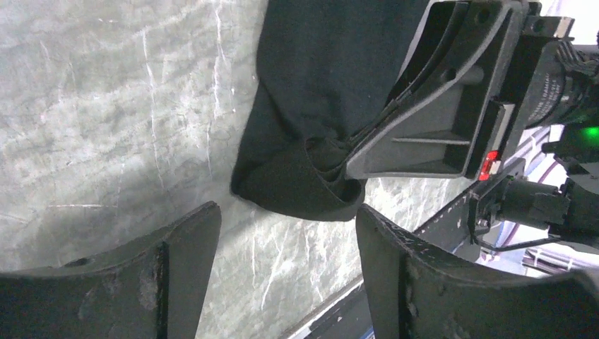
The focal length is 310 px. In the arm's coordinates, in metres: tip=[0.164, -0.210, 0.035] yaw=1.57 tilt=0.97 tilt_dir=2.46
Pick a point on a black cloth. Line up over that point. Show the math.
Black cloth: pixel (333, 45)
Spot straight below the gripper: (266, 200)
Error right in the picture ≈ 0.041 m
Error up in the picture ≈ 0.082 m
Picture right, in the arm's axes = (cos(yaw), sin(yaw)) = (cos(1.57), sin(1.57)) = (0.001, 1.000)
Picture up, in the arm's axes = (-sin(yaw), cos(yaw)) = (-1.000, 0.001)
Move = error right × picture right + error up × picture up = 0.041 × (0.001, 1.000) + 0.082 × (-1.000, 0.001) = (-0.082, 0.041) m
Goal = tip + move = (0.164, -0.210) + (-0.082, 0.041) = (0.082, -0.169) m
Length of the move = √((-0.082)² + 0.041²) = 0.092 m
Lined up already (within 0.02 m)? 0.092 ≥ 0.02, so no
